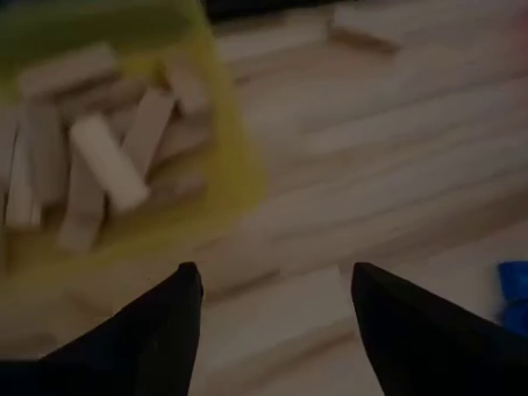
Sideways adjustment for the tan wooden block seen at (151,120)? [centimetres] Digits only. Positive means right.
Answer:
-8.4
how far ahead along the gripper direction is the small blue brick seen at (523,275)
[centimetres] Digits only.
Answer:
19.4
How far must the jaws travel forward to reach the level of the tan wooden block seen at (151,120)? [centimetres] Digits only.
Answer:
20.2
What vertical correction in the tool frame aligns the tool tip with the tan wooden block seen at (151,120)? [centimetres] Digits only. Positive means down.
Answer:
-2.3
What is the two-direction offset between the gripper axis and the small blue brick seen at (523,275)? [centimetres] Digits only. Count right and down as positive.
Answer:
(23.4, 10.8)
